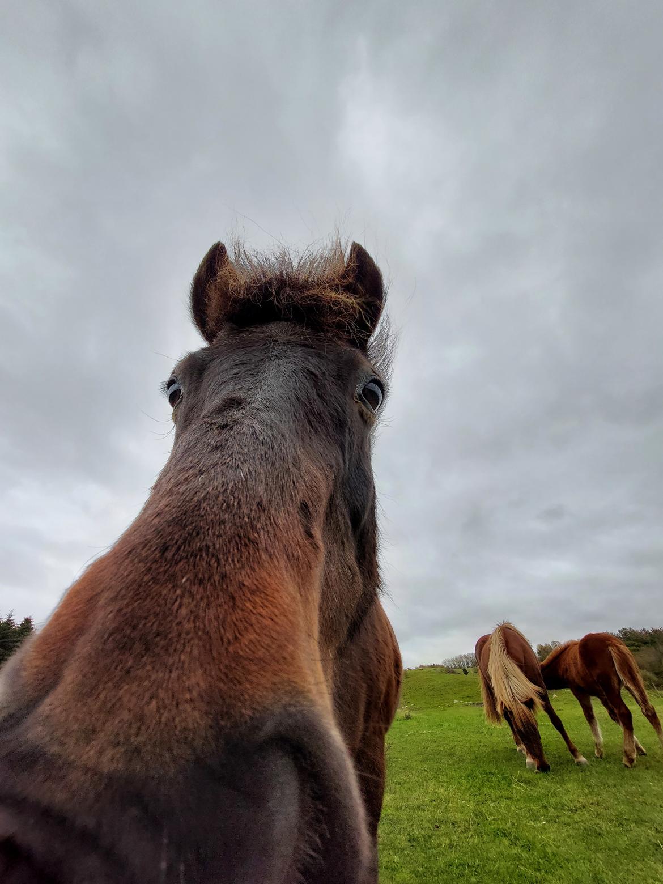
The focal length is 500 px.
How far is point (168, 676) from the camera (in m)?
0.856
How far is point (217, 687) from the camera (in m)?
0.858
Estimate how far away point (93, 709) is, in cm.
83.6
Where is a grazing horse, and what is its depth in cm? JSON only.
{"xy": [517, 692], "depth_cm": 403.6}
